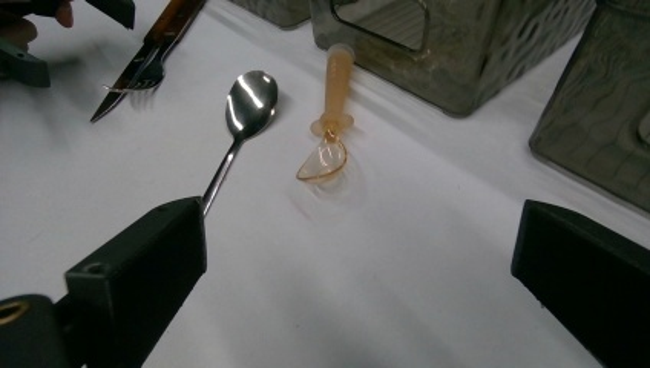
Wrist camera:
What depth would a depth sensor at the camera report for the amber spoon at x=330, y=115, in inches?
around 8.1 in
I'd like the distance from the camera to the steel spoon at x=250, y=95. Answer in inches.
around 8.6 in
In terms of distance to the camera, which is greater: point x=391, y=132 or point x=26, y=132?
point x=26, y=132
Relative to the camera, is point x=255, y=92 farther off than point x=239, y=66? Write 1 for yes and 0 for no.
0
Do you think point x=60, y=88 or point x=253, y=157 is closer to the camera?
point x=253, y=157
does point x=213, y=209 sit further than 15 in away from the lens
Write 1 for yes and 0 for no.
0
